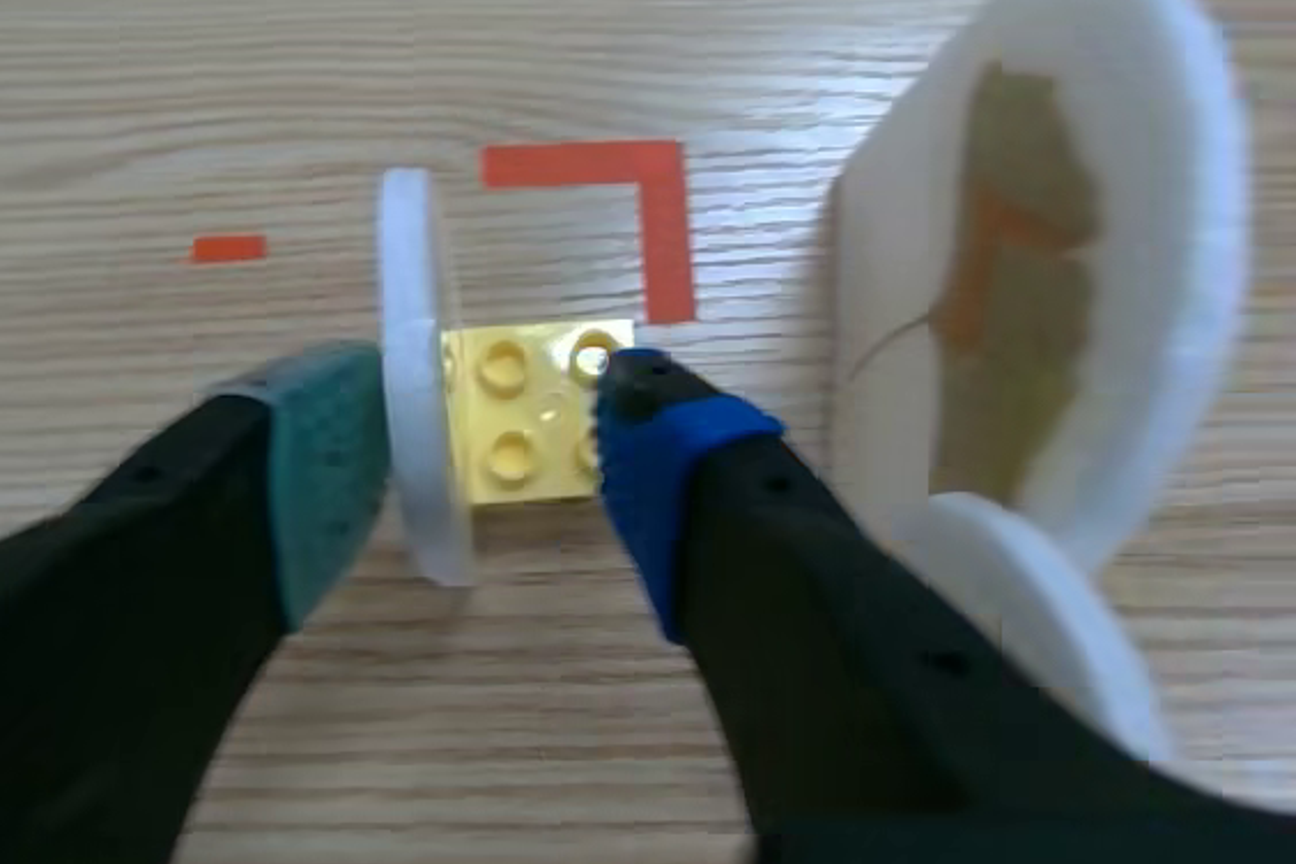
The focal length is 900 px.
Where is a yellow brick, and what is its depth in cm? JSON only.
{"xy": [527, 407], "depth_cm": 16.0}
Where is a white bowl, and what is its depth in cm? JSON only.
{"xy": [1147, 81], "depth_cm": 10.1}
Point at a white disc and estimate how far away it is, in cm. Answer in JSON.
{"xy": [417, 382], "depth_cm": 12.0}
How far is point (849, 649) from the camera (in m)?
0.063
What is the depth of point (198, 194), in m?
0.201
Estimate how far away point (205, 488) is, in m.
0.083
